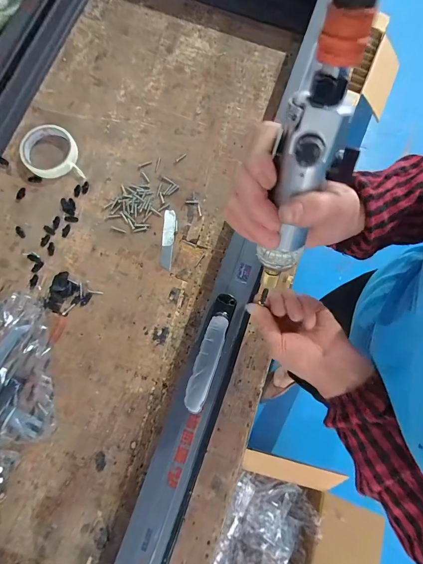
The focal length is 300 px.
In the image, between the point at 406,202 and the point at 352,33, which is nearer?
the point at 352,33

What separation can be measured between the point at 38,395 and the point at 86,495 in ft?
0.526

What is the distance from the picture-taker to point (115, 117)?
0.546 meters

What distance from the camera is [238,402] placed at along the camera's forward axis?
0.466m

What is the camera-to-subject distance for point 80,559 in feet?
1.381

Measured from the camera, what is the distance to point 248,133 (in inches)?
21.50

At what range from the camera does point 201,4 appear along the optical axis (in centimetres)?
59.0

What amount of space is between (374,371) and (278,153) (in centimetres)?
24.1

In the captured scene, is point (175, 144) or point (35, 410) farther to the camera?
point (175, 144)

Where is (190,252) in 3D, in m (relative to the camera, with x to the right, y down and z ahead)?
(-0.036, -0.050, 0.506)

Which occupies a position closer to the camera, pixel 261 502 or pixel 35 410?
pixel 35 410

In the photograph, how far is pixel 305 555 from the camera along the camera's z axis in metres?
0.967

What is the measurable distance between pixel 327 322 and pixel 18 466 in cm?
47.3

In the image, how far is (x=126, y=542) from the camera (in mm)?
356

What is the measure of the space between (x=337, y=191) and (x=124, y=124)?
1.526 ft

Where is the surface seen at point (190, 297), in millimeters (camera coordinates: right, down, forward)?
(-34, 26, 493)

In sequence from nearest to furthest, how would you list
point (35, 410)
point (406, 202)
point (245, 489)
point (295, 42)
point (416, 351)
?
1. point (416, 351)
2. point (406, 202)
3. point (35, 410)
4. point (295, 42)
5. point (245, 489)

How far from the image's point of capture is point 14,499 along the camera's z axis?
42.7cm

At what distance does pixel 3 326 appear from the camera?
17.90 inches

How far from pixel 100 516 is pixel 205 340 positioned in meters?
0.317

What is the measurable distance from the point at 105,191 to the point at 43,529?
20.25 inches

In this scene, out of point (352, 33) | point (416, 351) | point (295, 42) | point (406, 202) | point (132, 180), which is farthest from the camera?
point (295, 42)

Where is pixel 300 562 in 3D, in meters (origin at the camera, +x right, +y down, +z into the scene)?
(0.289, 0.915, 0.980)
